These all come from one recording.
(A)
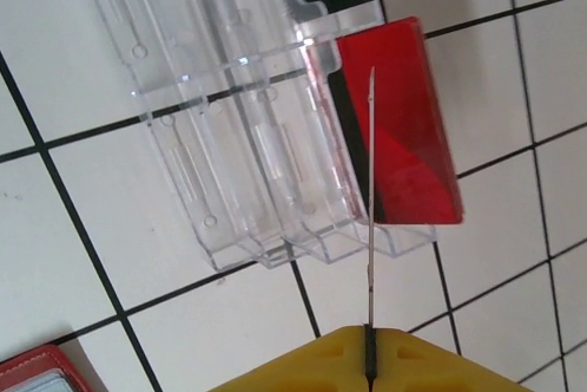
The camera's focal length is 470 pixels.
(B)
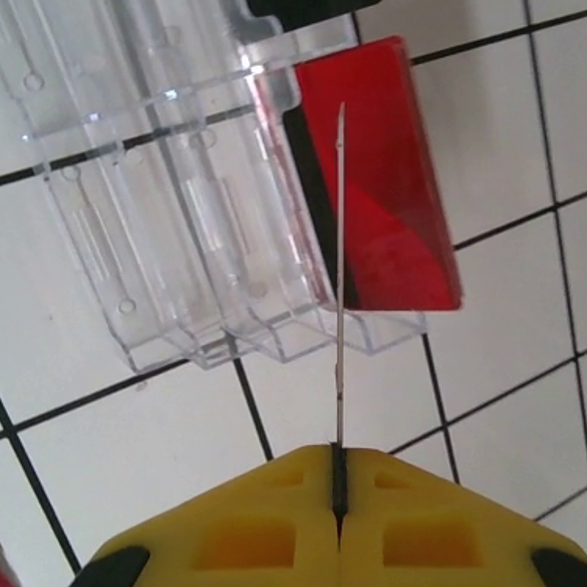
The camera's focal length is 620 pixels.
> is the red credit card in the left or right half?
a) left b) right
b
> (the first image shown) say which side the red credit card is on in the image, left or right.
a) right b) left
a
